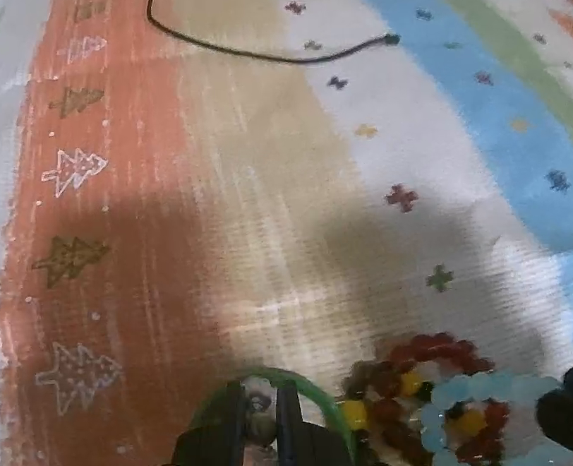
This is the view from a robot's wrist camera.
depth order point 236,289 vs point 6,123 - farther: point 6,123
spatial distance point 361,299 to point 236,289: 6.4cm
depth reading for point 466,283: 22.9cm
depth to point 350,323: 21.1cm
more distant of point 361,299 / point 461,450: point 361,299
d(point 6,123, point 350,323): 27.3cm
